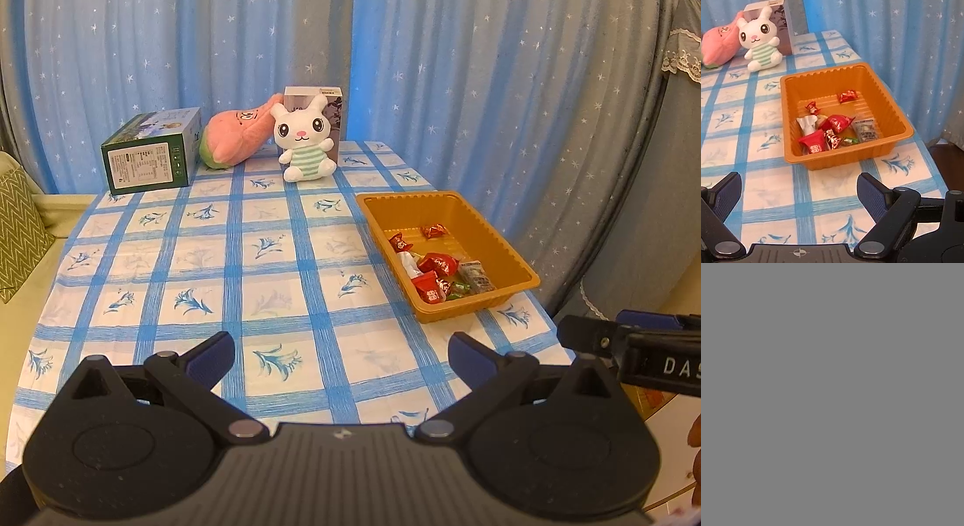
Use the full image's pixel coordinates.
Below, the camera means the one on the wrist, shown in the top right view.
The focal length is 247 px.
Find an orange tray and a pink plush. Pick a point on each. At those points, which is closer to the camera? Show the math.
Orange tray: at (895, 108), depth ~ 43.1 cm
Pink plush: at (720, 48), depth ~ 78.7 cm
Comparison: 43.1 < 78.7
Answer: orange tray
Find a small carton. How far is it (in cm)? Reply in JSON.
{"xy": [782, 22], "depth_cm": 75.1}
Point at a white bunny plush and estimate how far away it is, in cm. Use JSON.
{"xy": [759, 43], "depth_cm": 71.6}
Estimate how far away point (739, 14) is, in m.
0.76
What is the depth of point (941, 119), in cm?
118.5
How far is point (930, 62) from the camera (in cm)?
98.3
